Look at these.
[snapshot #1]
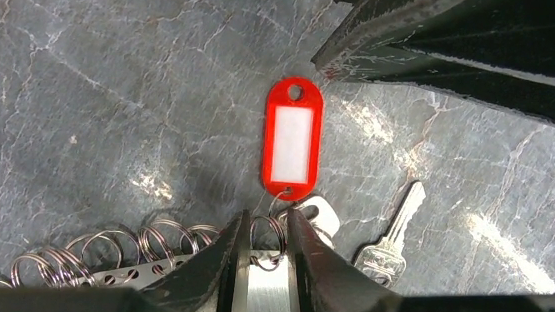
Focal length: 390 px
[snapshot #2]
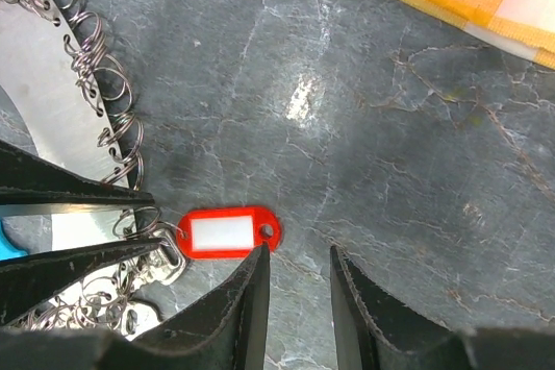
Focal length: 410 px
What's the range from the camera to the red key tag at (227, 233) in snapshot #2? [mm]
I'd estimate 180 millimeters.
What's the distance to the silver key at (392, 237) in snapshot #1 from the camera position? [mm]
Estimated at 174 millimeters.
